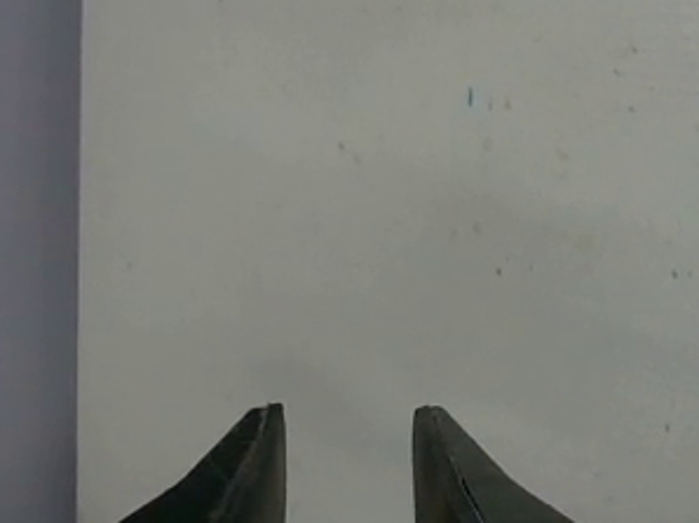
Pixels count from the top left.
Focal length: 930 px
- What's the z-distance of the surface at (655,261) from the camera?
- around 27.9 cm
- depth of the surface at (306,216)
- around 42.0 cm
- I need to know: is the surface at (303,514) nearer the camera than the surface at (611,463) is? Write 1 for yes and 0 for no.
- 0
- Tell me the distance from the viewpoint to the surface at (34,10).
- around 62.3 cm
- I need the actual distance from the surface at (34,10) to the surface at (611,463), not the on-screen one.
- around 50.0 cm
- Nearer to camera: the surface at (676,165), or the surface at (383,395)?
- the surface at (676,165)
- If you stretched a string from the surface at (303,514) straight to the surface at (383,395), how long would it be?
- around 9.1 cm
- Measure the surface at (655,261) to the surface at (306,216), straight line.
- around 18.2 cm
